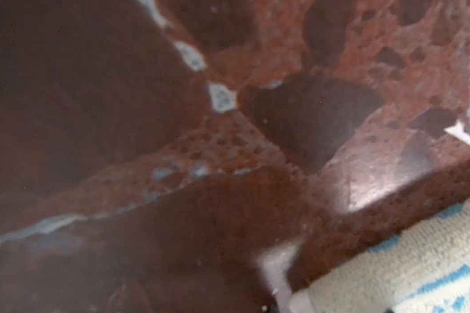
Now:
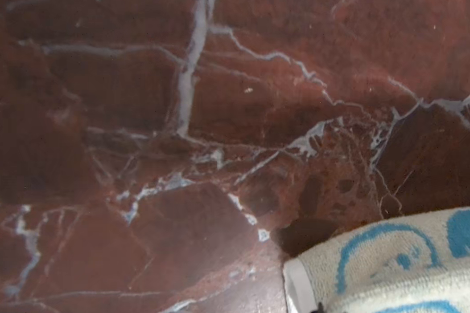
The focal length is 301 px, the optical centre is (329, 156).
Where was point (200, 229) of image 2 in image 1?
[66, 65]
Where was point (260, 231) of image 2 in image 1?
[215, 90]
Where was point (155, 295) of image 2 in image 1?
out of view
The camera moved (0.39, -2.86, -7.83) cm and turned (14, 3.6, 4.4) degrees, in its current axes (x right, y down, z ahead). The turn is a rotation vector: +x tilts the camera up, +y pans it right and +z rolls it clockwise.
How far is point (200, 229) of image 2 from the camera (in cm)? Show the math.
Same point in image 1: (66, 65)
Lens distortion: small, but non-square pixels can throw off triangulation
Depth ≈ 13.3 cm
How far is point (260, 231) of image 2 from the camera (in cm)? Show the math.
Same point in image 1: (215, 90)
Lens distortion: small
Without the rotation = (215, 90) rotated by (-14, -3.6, -4.4) degrees = (193, 173)
Shift in x = 193 - 260 = -67 px
Pixels from centre = 193 - 329 = -136 px
Depth = (focal length · move right - pixels from centre · move ahead) / shift = (301 · 0.39 - (-136) · (-7.83)) / (-67) = (117.39 - 1064.88) / (-67) = -947.49 / (-67) = 14.1 cm
